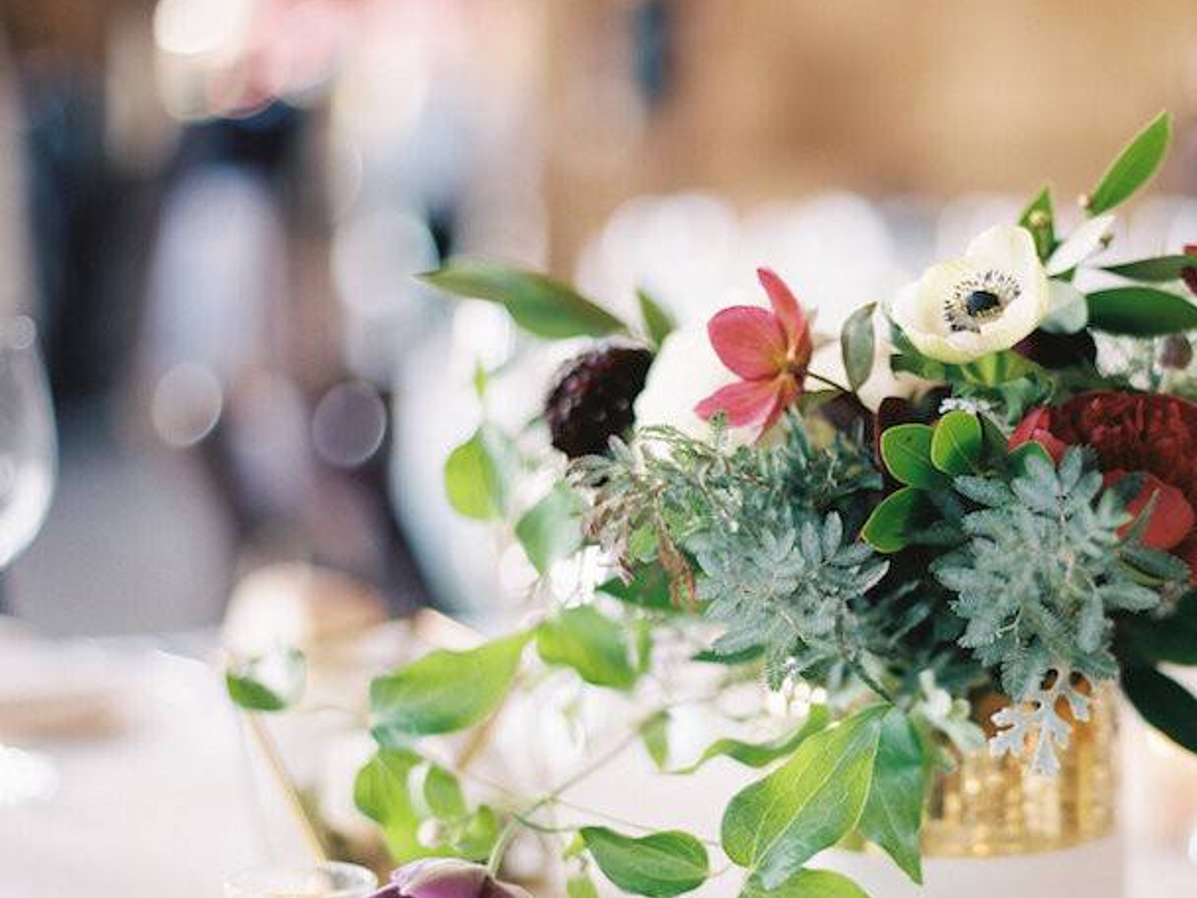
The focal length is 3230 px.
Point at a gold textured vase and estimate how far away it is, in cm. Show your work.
Pixel: (1022, 792)
Endpoints: (924, 833), (1113, 753)
Apparent size = √((1113 - 924)² + (833 - 753)²) = 205 px
Actual size ≈ 7.1 cm
Distance = focal length × actual size / apparent size = 3230 × 7.1 / 205 = 111.9 cm
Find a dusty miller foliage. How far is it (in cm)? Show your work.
Pixel: (1042, 574)
Endpoints: (1038, 692), (1042, 453)
Apparent size = √((1042 - 1038)² + (692 - 453)²) = 239 px
Actual size ≈ 7.2 cm
Distance = focal length × actual size / apparent size = 3230 × 7.2 / 239 = 97.3 cm
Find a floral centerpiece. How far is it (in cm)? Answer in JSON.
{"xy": [882, 560], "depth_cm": 103.4}
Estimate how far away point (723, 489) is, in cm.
102.3
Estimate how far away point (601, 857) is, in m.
1.04
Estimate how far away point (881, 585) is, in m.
1.05
